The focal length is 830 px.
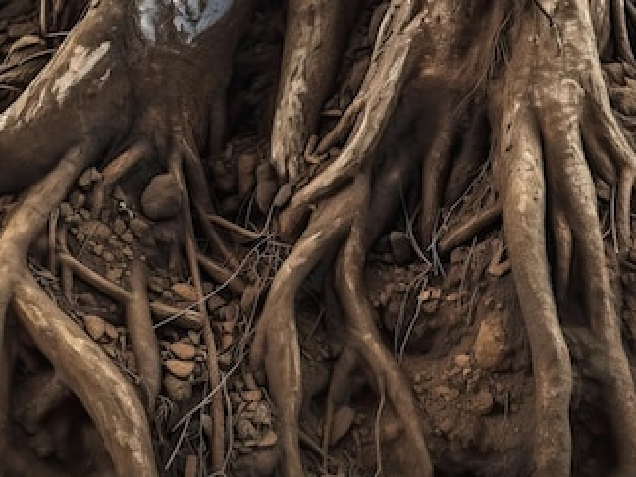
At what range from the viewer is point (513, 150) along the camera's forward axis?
317 centimetres

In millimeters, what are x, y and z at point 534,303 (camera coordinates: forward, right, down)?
(2912, 778, 233)

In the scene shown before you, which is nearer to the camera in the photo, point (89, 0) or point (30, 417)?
point (30, 417)

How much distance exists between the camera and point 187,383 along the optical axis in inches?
125

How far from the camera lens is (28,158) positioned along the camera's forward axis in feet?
11.3

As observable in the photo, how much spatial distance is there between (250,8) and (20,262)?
1.61 m

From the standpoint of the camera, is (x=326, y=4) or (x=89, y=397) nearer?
(x=89, y=397)

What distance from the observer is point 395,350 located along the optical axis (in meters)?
3.30

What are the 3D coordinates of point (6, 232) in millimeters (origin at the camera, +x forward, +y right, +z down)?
(3296, -1165, -22)

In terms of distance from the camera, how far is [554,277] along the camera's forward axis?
10.1ft

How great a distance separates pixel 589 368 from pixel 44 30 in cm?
294

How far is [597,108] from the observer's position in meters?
3.20

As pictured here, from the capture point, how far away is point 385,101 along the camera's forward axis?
3.42 m

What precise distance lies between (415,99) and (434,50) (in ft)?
0.74

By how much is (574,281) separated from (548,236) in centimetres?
20

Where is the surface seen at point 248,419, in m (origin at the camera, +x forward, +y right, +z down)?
(3.13, -0.25, 0.67)

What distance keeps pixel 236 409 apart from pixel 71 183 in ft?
3.76

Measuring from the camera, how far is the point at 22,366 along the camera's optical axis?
10.6 feet

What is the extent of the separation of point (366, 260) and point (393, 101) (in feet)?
2.21

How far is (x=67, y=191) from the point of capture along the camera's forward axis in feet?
11.4
